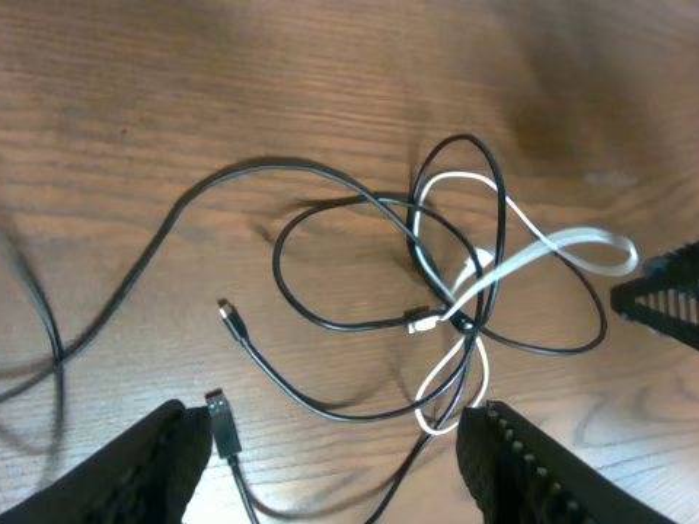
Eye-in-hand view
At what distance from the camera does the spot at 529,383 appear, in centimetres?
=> It's roughly 44.3 centimetres from the lens.
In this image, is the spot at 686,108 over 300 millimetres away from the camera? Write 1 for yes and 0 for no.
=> 1
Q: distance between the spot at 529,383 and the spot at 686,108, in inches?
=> Roughly 15.2 inches in a straight line.
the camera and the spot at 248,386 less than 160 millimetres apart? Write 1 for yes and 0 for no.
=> 0
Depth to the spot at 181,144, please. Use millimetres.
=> About 305 millimetres.
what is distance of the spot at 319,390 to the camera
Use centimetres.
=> The depth is 34.8 centimetres.
